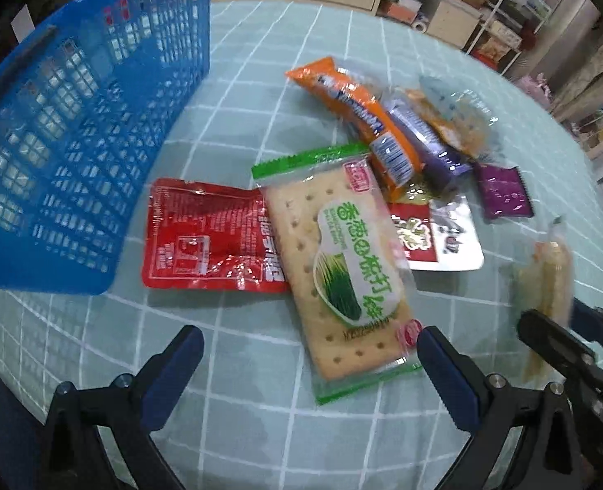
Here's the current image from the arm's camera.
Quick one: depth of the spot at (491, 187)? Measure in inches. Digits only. 5.9
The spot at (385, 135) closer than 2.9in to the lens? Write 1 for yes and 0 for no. 0
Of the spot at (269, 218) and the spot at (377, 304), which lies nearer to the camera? spot at (377, 304)
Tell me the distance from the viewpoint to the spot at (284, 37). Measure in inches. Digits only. 7.8
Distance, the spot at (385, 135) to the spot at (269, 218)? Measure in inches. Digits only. 3.0
